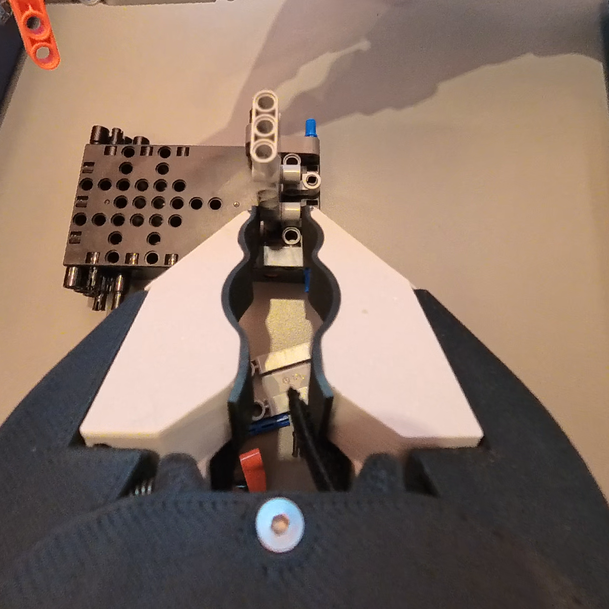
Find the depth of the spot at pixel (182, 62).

around 19.7 cm

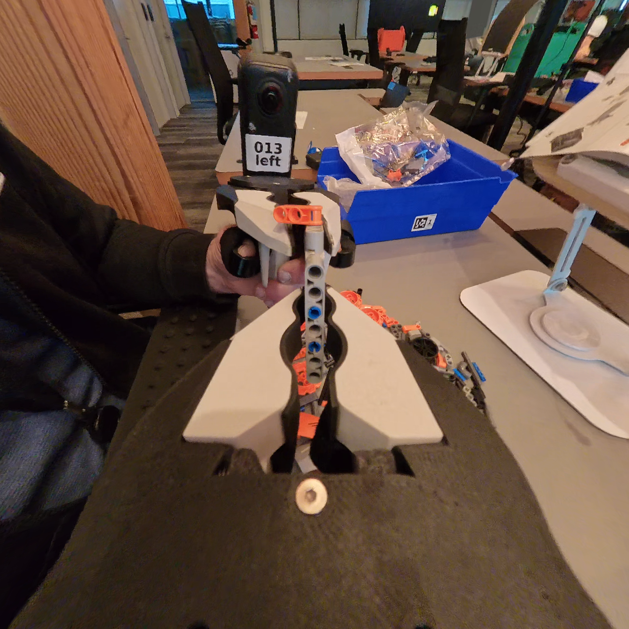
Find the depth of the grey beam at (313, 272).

around 11.7 cm

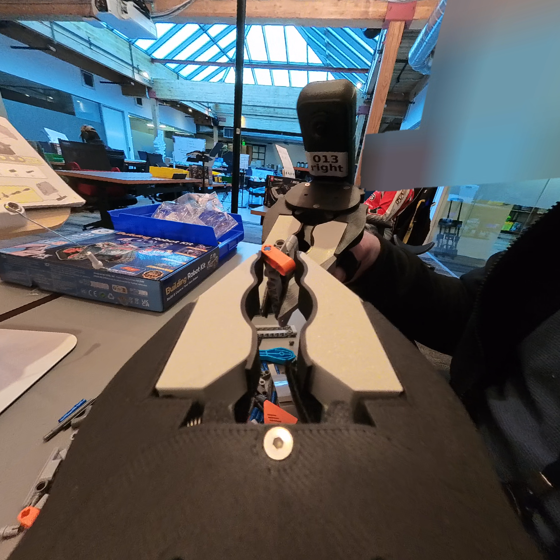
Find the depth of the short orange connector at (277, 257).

around 13.1 cm

